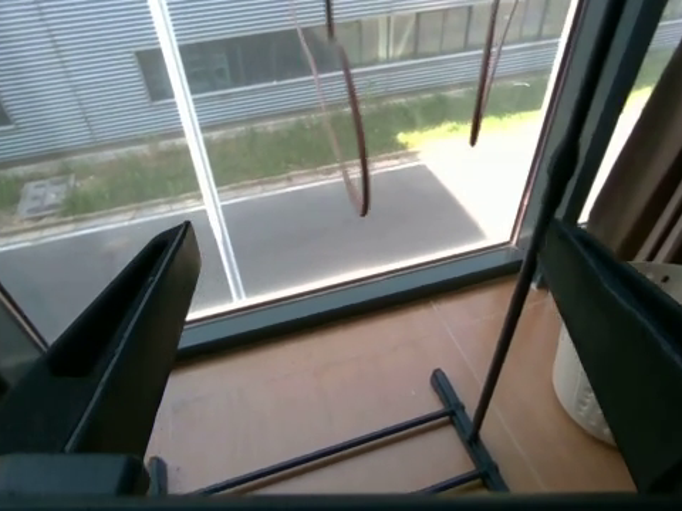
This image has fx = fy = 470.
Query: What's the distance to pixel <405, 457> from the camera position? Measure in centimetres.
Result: roughly 62.5 cm
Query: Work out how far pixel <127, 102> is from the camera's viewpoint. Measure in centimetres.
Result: roughly 59.5 cm
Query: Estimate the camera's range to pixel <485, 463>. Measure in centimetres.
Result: roughly 60.1 cm
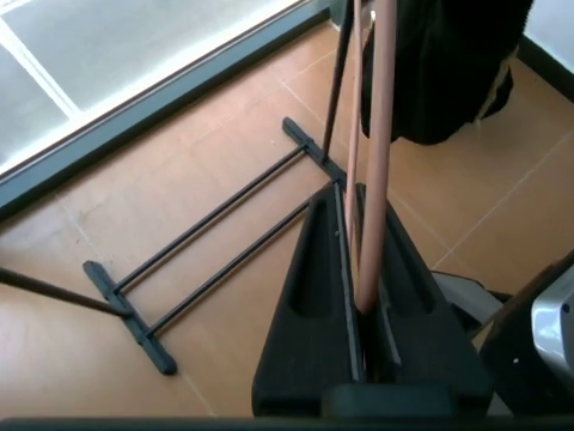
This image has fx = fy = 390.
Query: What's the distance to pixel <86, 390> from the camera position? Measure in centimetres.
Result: roughly 123.6 cm
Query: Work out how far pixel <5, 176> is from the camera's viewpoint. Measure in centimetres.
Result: roughly 144.4 cm
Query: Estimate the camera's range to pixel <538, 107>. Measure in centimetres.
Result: roughly 153.5 cm
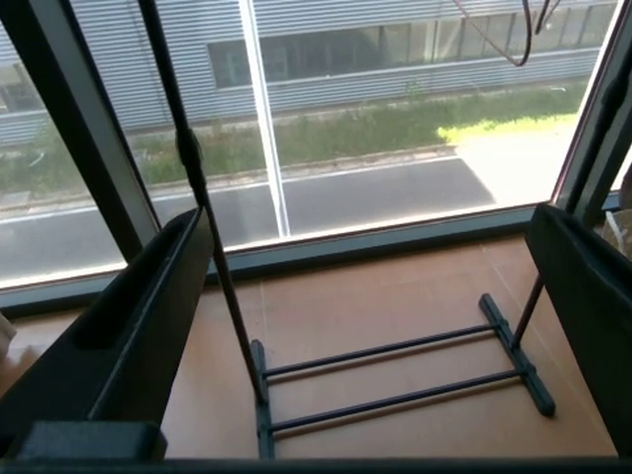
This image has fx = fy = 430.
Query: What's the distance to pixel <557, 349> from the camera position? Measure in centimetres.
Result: roughly 70.4 cm
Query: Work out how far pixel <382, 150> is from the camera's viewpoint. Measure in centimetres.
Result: roughly 89.9 cm
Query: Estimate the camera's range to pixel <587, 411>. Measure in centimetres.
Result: roughly 62.1 cm
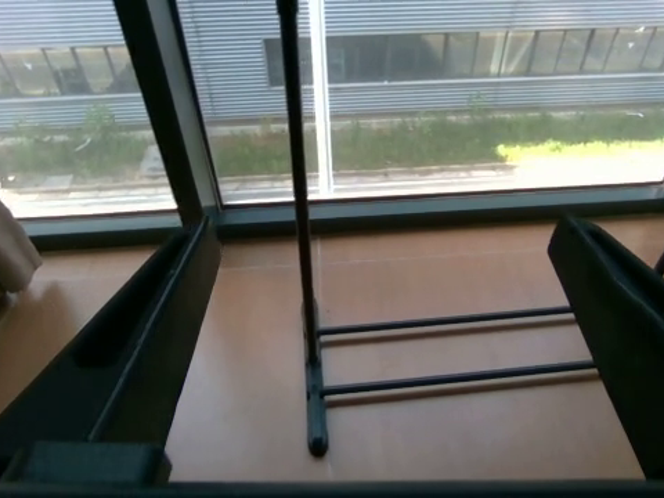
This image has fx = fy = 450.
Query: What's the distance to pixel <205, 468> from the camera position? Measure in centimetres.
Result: roughly 52.1 cm
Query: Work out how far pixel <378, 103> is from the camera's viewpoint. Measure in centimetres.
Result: roughly 79.1 cm
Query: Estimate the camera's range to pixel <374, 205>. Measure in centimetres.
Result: roughly 85.9 cm
